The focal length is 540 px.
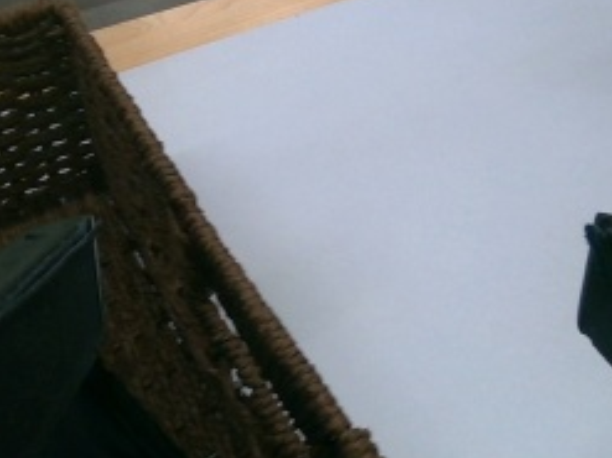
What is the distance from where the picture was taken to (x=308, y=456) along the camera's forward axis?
0.158 meters

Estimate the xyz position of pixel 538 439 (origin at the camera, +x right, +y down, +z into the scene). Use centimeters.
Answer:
(10.8, 9.8, 25.7)

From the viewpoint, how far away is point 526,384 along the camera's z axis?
273 mm

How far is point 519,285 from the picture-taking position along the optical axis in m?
0.310

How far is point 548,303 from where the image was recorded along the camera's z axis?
30.4 cm

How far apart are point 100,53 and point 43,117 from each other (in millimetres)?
76

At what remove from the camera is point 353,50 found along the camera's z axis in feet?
1.444

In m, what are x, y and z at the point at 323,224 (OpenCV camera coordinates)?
(0.010, -0.003, 0.326)

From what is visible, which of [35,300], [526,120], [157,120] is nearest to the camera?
[35,300]

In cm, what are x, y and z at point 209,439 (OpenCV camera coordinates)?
(-4.3, 9.2, 23.8)

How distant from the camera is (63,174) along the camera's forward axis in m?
0.310

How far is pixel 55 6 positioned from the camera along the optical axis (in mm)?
238

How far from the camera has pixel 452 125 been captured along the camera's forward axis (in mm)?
392

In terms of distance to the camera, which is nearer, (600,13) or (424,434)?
(424,434)

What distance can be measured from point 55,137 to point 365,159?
19.3cm

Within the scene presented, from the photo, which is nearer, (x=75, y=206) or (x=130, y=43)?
(x=75, y=206)

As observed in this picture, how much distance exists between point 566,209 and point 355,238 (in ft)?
0.464

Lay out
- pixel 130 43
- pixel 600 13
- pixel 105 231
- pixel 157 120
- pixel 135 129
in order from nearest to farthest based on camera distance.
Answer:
pixel 135 129 → pixel 105 231 → pixel 157 120 → pixel 130 43 → pixel 600 13

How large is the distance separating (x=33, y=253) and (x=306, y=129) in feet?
1.018

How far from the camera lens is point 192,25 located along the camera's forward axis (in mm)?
480

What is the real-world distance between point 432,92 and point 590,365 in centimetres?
22.4

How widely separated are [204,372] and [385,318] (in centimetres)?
10.7

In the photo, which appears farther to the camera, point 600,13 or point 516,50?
point 600,13
